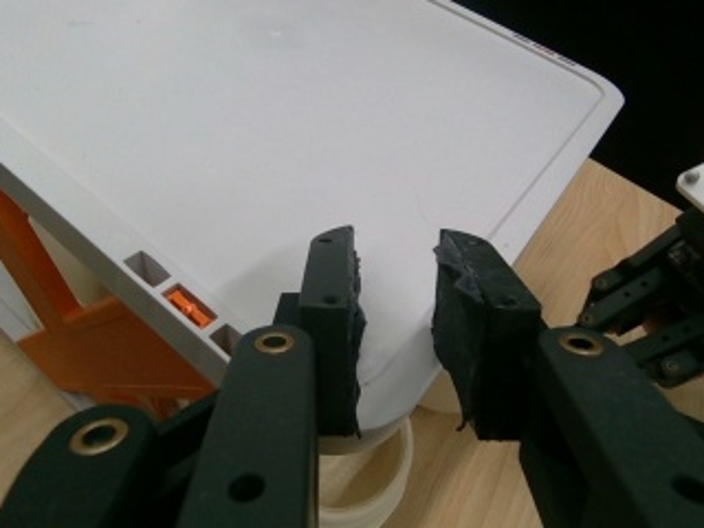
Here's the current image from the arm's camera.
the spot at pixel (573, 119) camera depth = 20cm
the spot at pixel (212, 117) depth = 15cm
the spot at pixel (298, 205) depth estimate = 13cm
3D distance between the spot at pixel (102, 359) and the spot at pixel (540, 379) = 13cm
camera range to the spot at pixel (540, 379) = 7cm
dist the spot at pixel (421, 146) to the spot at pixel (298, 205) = 6cm
